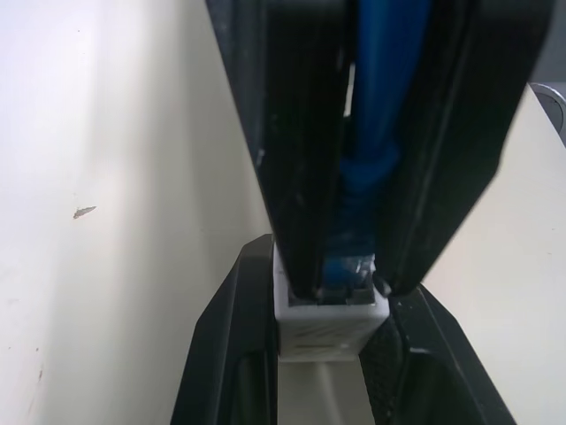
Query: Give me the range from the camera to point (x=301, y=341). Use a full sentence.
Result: Point (x=301, y=341) is at a depth of 7.0 centimeters.
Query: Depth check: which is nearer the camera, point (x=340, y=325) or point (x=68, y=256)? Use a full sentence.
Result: Looking at point (x=340, y=325) and point (x=68, y=256), the camera sits closer to point (x=340, y=325).
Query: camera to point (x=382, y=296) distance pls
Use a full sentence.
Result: The camera sees point (x=382, y=296) at a depth of 6.2 centimeters.
